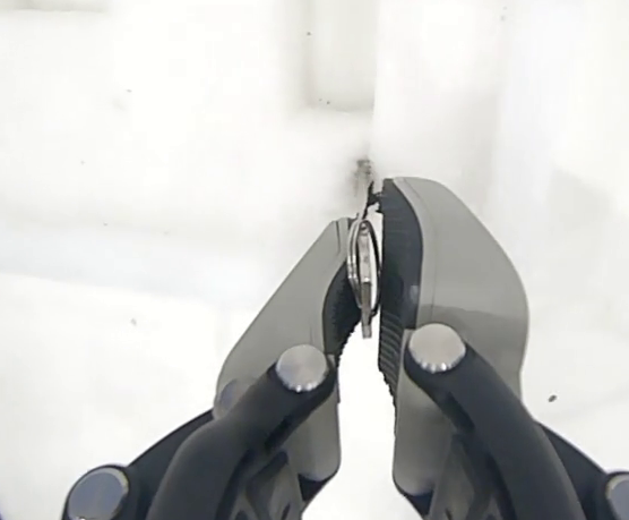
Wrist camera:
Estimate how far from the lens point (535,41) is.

about 139mm

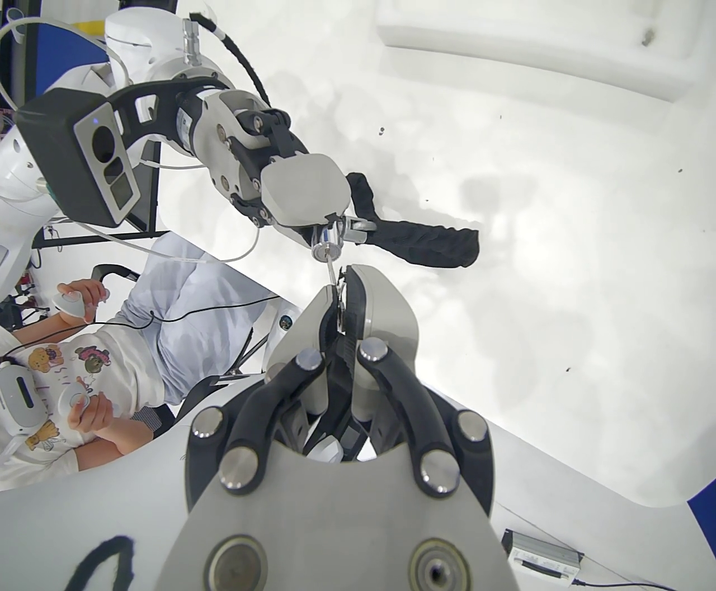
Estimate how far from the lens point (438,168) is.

about 317mm

